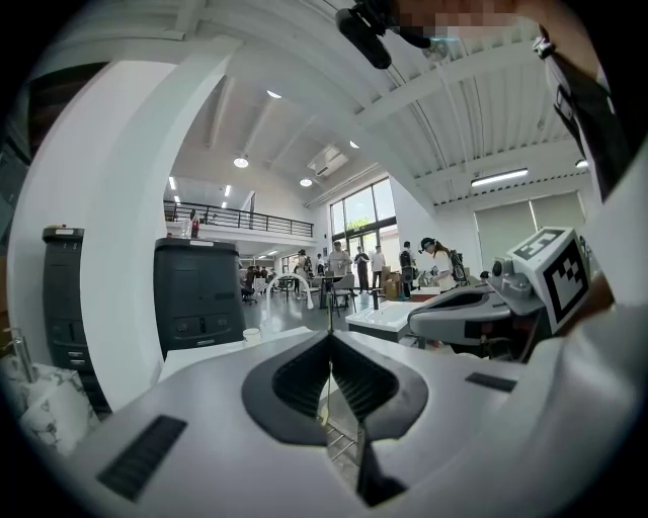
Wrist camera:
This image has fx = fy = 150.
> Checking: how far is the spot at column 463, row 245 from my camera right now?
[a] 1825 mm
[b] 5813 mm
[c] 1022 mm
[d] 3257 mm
d
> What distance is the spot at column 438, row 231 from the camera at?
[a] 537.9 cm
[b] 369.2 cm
b
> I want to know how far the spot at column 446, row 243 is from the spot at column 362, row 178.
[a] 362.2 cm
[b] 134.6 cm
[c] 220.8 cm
a
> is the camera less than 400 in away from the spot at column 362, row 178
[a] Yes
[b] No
a
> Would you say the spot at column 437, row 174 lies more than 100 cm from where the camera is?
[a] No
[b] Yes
b
